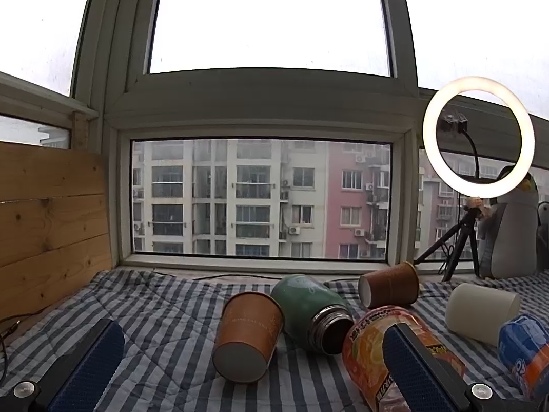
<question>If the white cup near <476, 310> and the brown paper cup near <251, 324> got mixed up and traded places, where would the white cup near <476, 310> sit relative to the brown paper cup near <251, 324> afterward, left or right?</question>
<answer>left</answer>
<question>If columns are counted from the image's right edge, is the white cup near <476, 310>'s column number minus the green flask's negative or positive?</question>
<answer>negative</answer>
